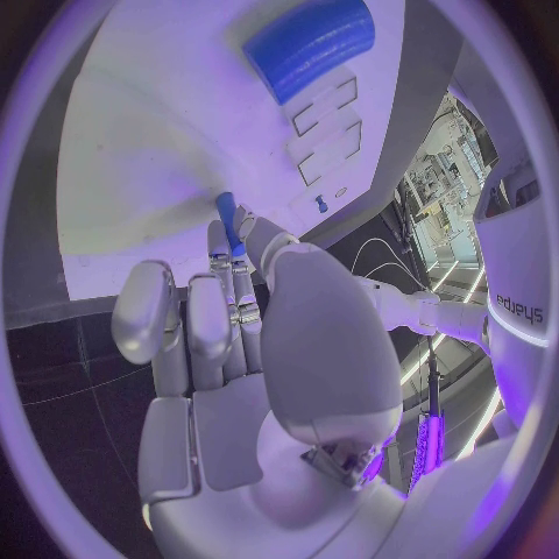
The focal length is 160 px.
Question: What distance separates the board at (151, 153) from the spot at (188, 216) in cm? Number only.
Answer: 6.3

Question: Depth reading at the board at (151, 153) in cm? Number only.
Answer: 6.6

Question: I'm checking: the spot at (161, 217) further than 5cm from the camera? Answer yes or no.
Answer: Yes.

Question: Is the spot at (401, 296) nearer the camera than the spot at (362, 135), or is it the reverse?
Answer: spot at (362, 135)

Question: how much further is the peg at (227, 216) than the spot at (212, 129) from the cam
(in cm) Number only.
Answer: 4.5

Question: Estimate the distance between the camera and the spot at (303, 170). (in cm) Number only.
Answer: 12.9

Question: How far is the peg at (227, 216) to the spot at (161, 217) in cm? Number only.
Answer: 5.8

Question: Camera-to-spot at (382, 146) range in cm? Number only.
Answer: 16.9

